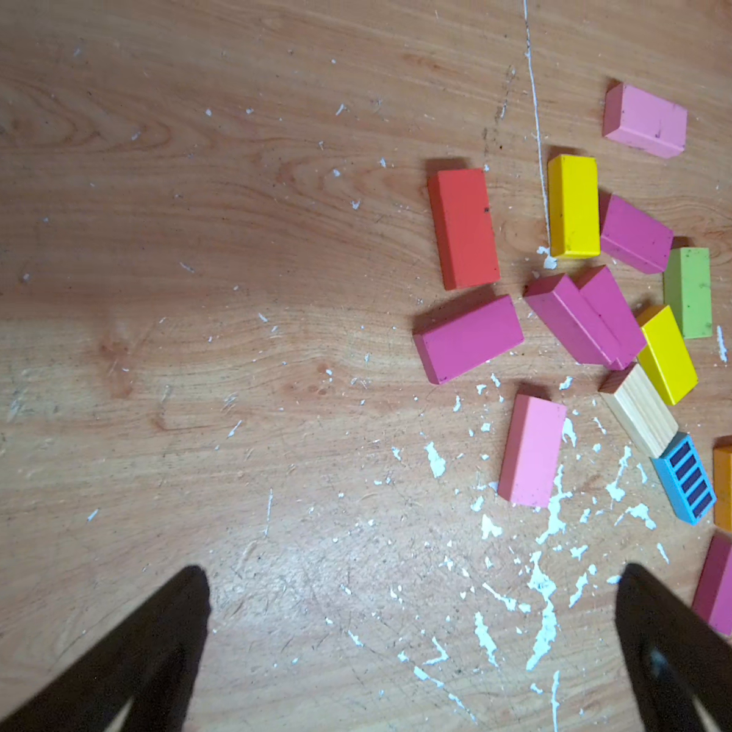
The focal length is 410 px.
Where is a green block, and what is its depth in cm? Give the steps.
Pixel: (688, 270)
Endpoints: (685, 248), (689, 338)
Span in pixels = sqrt((689 - 685)**2 + (338 - 248)**2) = 90 px
Physical span ~ 6.0 cm
Depth = focal length * physical span / span in pixels = 410 * 6.0 / 90 = 27.3 cm
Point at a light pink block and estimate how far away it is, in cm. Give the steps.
Pixel: (537, 415)
Endpoints: (505, 446), (558, 456)
Span in pixels = sqrt((558 - 505)**2 + (456 - 446)**2) = 54 px
Physical span ~ 3.2 cm
Depth = focal length * physical span / span in pixels = 410 * 3.2 / 54 = 24.3 cm
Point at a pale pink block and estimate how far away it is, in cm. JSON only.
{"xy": [643, 120], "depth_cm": 27.1}
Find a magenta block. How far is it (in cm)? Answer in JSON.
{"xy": [639, 240], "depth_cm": 27.1}
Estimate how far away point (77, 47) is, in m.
0.175
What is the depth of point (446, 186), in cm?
22.2
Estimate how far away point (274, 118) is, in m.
0.204
